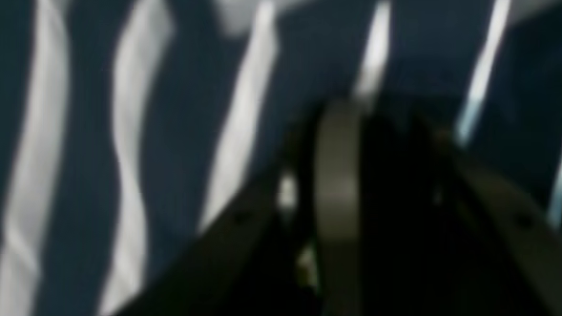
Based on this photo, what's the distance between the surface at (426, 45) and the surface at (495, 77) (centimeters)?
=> Roughly 1.9 cm.
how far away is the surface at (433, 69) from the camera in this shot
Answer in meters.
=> The camera is 0.125 m from the surface at (433, 69).
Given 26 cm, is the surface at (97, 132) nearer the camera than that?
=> yes
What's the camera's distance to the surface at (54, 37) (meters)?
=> About 0.145 m.
